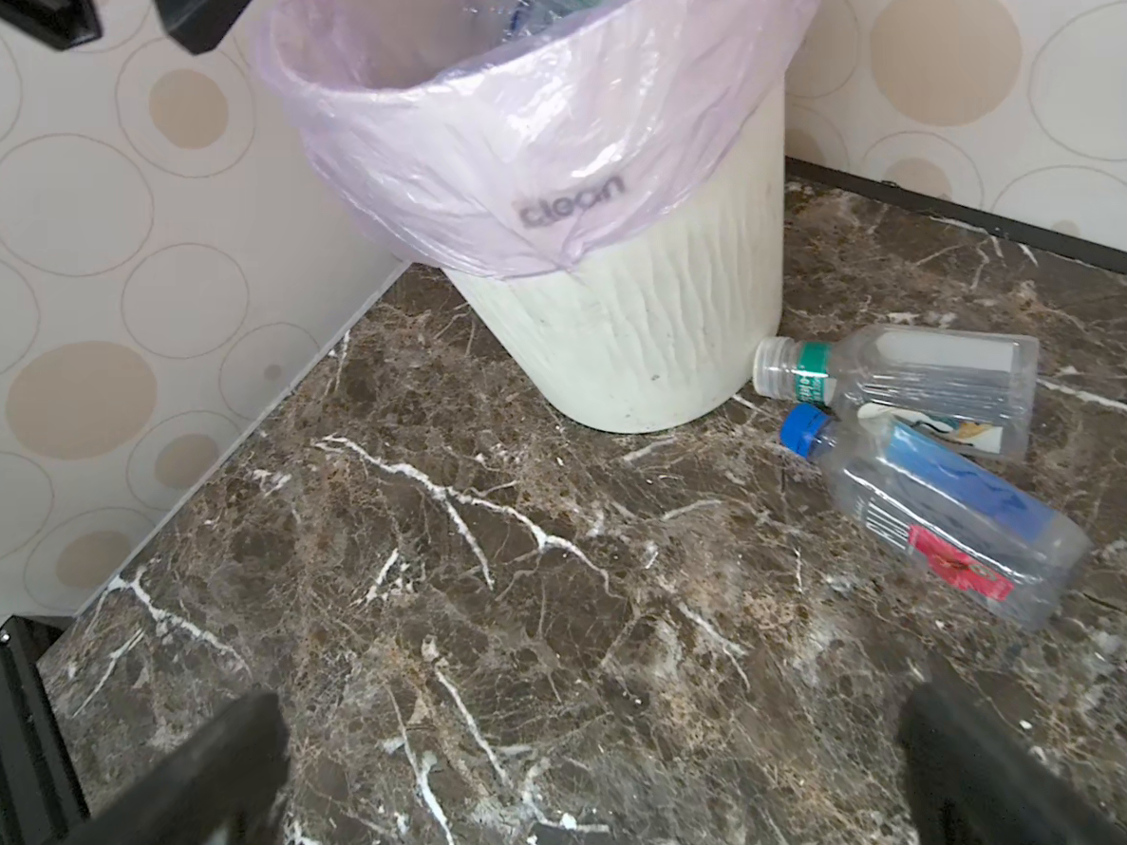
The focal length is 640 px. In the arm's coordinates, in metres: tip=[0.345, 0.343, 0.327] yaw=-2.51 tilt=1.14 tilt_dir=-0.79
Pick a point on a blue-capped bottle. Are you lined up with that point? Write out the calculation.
Blue-capped bottle: pixel (947, 513)
Where the gripper would land if lowered vertically: (765, 831)
Error right in the image ≈ 0.120 m
Error up in the image ≈ 0.125 m
Image right, in the arm's axes = (cos(yaw), sin(yaw)) = (cos(-2.51), sin(-2.51)) = (-0.807, -0.590)
Image up, in the arm's axes = (-sin(yaw), cos(yaw)) = (0.590, -0.807)
Move = error right × image right + error up × image up = 0.120 × (-0.807, -0.590) + 0.125 × (0.590, -0.807) = (-0.023, -0.172) m
New position = tip + move = (0.345, 0.343) + (-0.023, -0.172) = (0.322, 0.171) m
Length of the move = √((-0.023)² + (-0.172)²) = 0.174 m
Lined up (within 0.02 m)? 0.174 ≥ 0.02, so no
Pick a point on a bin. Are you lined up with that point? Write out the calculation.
Bin: pixel (630, 326)
Where the gripper would land if lowered vertically: (765, 831)
Error right in the image ≈ -0.028 m
Error up in the image ≈ 0.217 m
Image right, in the arm's axes = (cos(yaw), sin(yaw)) = (cos(-2.51), sin(-2.51)) = (-0.807, -0.590)
Image up, in the arm's axes = (-sin(yaw), cos(yaw)) = (0.590, -0.807)
Move = error right × image right + error up × image up = -0.028 × (-0.807, -0.590) + 0.217 × (0.590, -0.807) = (0.151, -0.159) m
New position = tip + move = (0.345, 0.343) + (0.151, -0.159) = (0.496, 0.184) m
Length of the move = √(0.151² + (-0.159)²) = 0.219 m
Lined up (within 0.02 m)? 0.219 ≥ 0.02, so no
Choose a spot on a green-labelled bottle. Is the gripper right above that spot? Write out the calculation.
Green-labelled bottle: pixel (901, 380)
Where the gripper would land if lowered vertically: (765, 831)
Error right in the image ≈ 0.119 m
Error up in the image ≈ 0.205 m
Image right, in the arm's axes = (cos(yaw), sin(yaw)) = (cos(-2.51), sin(-2.51)) = (-0.807, -0.590)
Image up, in the arm's axes = (-sin(yaw), cos(yaw)) = (0.590, -0.807)
Move = error right × image right + error up × image up = 0.119 × (-0.807, -0.590) + 0.205 × (0.590, -0.807) = (0.025, -0.236) m
New position = tip + move = (0.345, 0.343) + (0.025, -0.236) = (0.370, 0.107) m
Length of the move = √(0.025² + (-0.236)²) = 0.237 m
Lined up (within 0.02 m)? 0.237 ≥ 0.02, so no
